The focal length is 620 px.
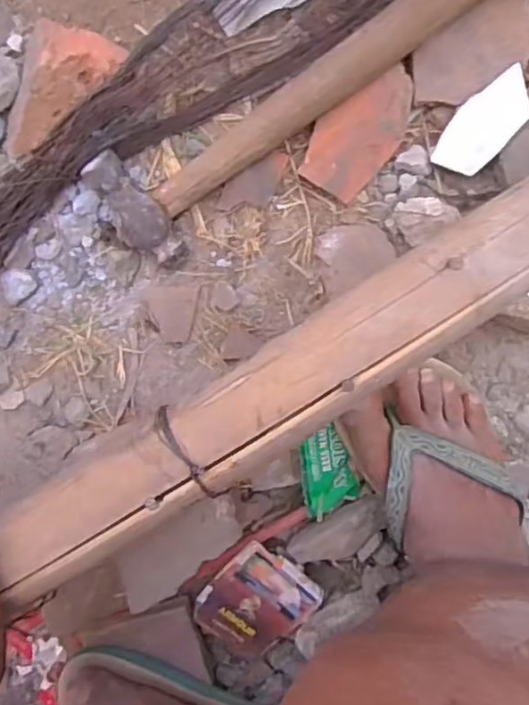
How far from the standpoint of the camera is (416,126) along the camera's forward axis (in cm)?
48.9

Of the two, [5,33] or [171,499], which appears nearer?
[171,499]

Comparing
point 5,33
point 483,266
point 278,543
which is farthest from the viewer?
point 278,543

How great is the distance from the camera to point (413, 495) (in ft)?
1.512

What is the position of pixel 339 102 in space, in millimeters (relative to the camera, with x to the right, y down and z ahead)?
(54, -180, 446)

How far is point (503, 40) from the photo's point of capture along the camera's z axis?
462 mm

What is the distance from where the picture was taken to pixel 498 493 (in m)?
0.471

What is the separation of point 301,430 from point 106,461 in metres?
0.118

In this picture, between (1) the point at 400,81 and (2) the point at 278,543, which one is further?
(2) the point at 278,543

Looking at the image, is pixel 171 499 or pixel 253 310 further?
pixel 253 310

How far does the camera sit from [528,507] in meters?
0.537

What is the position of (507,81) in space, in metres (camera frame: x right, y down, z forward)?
(0.177, -0.198, 0.457)

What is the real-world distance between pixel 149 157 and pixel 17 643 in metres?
0.480

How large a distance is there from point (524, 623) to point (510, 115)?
405 millimetres

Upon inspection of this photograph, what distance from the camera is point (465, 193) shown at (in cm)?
49.4

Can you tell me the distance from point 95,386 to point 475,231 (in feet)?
1.066

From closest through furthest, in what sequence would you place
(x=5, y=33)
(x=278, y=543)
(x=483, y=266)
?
(x=483, y=266) → (x=5, y=33) → (x=278, y=543)

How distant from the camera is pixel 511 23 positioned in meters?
0.456

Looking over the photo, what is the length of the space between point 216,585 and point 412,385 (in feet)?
0.783

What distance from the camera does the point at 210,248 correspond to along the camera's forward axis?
19.42 inches

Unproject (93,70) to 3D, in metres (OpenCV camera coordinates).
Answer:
(-0.121, -0.200, 0.433)

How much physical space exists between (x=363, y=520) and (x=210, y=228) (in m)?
0.268

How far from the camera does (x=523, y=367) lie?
52.1 cm
